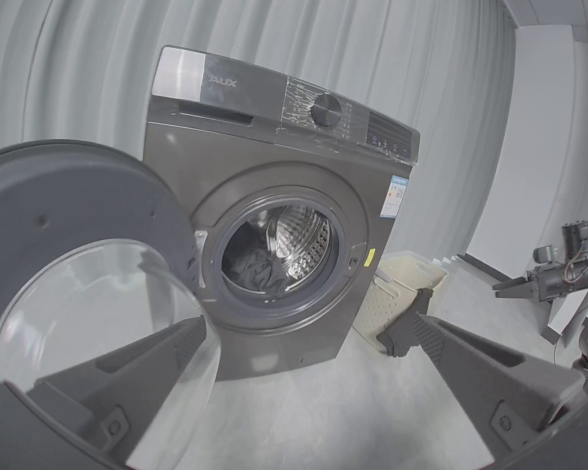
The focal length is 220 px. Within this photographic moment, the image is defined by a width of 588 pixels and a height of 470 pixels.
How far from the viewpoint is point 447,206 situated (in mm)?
1583

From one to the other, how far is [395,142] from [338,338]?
0.64 meters

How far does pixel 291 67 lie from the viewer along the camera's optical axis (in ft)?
2.43

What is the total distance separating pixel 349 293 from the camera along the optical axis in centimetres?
62.8

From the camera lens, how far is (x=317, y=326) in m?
0.64

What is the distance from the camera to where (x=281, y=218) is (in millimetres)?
746

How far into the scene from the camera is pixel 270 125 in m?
0.34

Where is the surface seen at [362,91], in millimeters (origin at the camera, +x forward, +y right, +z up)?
(885, 325, 679)

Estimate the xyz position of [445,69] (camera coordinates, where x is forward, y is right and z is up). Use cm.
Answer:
(99.2, 98.1, 104.5)

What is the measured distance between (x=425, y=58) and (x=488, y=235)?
192.9cm

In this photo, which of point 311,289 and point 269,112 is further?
point 311,289

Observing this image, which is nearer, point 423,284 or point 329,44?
point 329,44

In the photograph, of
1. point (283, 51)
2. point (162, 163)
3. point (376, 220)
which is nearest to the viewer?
point (162, 163)

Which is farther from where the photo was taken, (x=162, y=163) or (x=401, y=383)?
(x=401, y=383)

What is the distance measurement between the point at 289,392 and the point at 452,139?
1.78m

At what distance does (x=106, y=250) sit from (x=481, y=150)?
2.37m

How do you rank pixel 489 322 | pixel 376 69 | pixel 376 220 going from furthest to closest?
pixel 489 322
pixel 376 69
pixel 376 220

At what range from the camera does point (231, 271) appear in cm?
66.6

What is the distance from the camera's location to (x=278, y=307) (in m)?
0.57

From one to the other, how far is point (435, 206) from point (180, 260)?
5.769 feet

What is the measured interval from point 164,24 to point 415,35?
1.27m

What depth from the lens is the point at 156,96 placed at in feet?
0.85

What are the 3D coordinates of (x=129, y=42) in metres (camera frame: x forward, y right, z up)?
(0.482, -0.588, 0.639)
